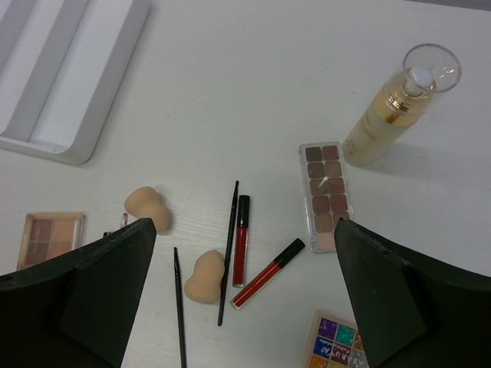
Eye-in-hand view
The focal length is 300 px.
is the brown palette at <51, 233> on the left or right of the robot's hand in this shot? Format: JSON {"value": "left"}
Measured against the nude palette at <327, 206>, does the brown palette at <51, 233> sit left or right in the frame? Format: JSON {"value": "left"}
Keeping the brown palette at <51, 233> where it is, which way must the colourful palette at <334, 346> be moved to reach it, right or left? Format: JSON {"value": "left"}
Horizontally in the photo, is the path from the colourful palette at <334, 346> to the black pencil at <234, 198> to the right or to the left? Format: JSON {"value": "left"}
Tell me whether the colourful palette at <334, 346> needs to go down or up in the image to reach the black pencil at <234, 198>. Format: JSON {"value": "up"}
